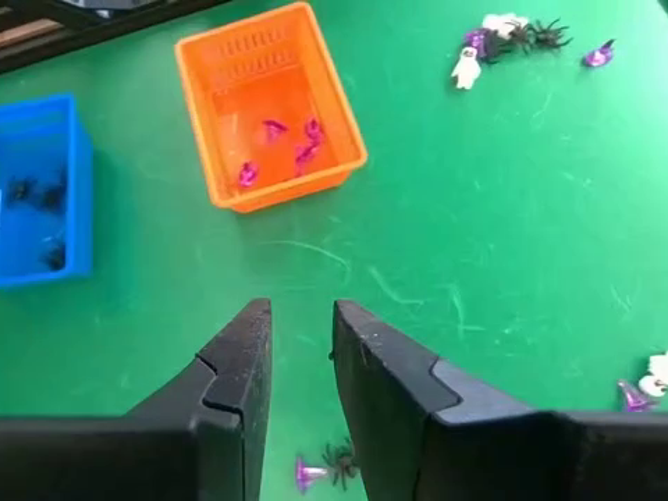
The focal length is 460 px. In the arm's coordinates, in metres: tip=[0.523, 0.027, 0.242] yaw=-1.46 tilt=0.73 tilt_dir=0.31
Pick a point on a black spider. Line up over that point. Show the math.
Black spider: at (337, 457)
Where the gripper would land: (340, 385)
Gap right in the image ~ -0.004 m
Gap up in the image ~ -0.048 m
Image right, in the arm's axes = (cos(yaw), sin(yaw)) = (cos(-1.46), sin(-1.46)) = (0.111, -0.994)
Image up, in the arm's axes = (-sin(yaw), cos(yaw)) = (0.994, 0.111)
Move = gap right * image right + gap up * image up = -0.004 * (0.111, -0.994) + (-0.048) * (0.994, 0.111) = (-0.048, -0.001) m
New position = tip + move = (0.523, 0.027) + (-0.048, -0.001) = (0.475, 0.026) m
Distance to move = sqrt((-0.048)**2 + (-0.001)**2) = 0.048 m
Lined up already (within 0.02 m)? 0.048 >= 0.02, so no
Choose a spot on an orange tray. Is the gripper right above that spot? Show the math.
Orange tray: at (260, 81)
Where the gripper would land: (340, 385)
Gap right in the image ~ -0.058 m
Gap up in the image ~ 0.260 m
Image right, in the arm's axes = (cos(yaw), sin(yaw)) = (cos(-1.46), sin(-1.46)) = (0.111, -0.994)
Image up, in the arm's axes = (-sin(yaw), cos(yaw)) = (0.994, 0.111)
Move = gap right * image right + gap up * image up = -0.058 * (0.111, -0.994) + 0.260 * (0.994, 0.111) = (0.252, 0.087) m
New position = tip + move = (0.523, 0.027) + (0.252, 0.087) = (0.775, 0.114) m
Distance to move = sqrt(0.252**2 + 0.087**2) = 0.267 m
Lined up (within 0.02 m)? 0.267 >= 0.02, so no
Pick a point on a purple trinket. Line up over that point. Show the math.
Purple trinket: at (597, 57)
Where the gripper would land: (340, 385)
Gap right in the image ~ 0.224 m
Gap up in the image ~ 0.258 m
Image right, in the arm's axes = (cos(yaw), sin(yaw)) = (cos(-1.46), sin(-1.46)) = (0.111, -0.994)
Image up, in the arm's axes = (-sin(yaw), cos(yaw)) = (0.994, 0.111)
Move = gap right * image right + gap up * image up = 0.224 * (0.111, -0.994) + 0.258 * (0.994, 0.111) = (0.281, -0.194) m
New position = tip + move = (0.523, 0.027) + (0.281, -0.194) = (0.804, -0.167) m
Distance to move = sqrt(0.281**2 + (-0.194)**2) = 0.341 m
Lined up already (within 0.02 m)? 0.341 >= 0.02, so no
